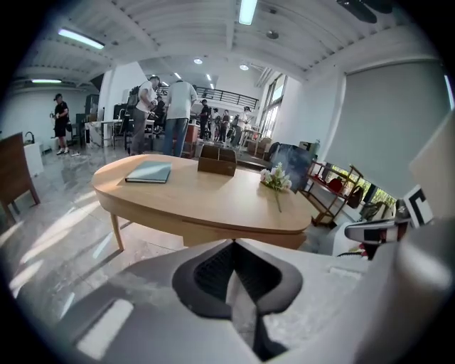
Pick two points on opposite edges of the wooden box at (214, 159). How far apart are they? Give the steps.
True span ≈ 17.9 cm
Edges: (199, 157), (236, 163)
Span in pixels = sqrt((236 - 199)^2 + (163 - 157)^2) = 37 px
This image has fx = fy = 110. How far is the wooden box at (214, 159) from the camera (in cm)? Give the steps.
Distance from the camera = focal length * true span / span in pixels = 110 * 17.9 / 37 = 53.2 cm
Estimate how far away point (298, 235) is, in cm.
28.1
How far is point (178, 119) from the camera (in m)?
1.480
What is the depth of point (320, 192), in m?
1.308
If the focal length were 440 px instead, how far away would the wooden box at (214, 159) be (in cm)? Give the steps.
Distance from the camera = focal length * true span / span in pixels = 440 * 17.9 / 37 = 212.9 cm
